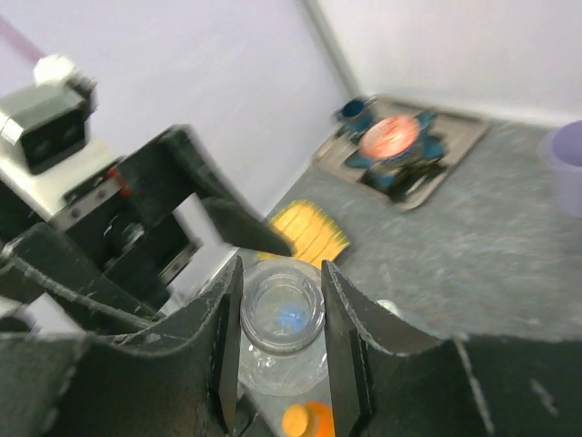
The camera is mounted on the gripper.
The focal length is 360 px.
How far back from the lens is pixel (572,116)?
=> approximately 23.8 in
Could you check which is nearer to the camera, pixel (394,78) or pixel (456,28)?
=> pixel (456,28)
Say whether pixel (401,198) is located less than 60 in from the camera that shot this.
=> yep
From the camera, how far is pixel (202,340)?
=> approximately 2.9 in
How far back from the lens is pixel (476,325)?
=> approximately 19.9 in
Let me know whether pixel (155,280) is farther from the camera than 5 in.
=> yep
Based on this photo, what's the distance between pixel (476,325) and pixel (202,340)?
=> approximately 21.0 in
